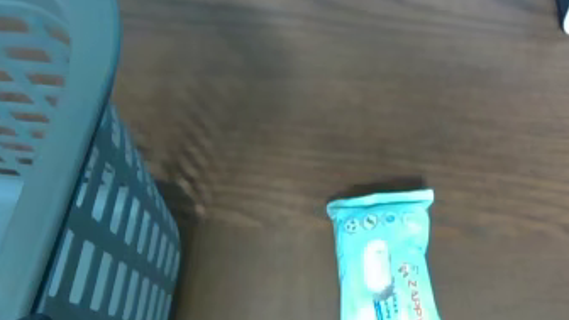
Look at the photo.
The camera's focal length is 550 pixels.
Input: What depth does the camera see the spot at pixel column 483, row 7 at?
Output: 52.1 centimetres.
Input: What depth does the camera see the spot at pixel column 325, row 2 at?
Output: 54.3 centimetres.
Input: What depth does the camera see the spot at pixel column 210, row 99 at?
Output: 51.5 centimetres.
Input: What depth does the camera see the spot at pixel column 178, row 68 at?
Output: 53.2 centimetres.
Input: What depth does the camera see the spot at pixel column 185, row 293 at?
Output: 44.8 centimetres.
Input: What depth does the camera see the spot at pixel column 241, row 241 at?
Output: 46.0 centimetres.
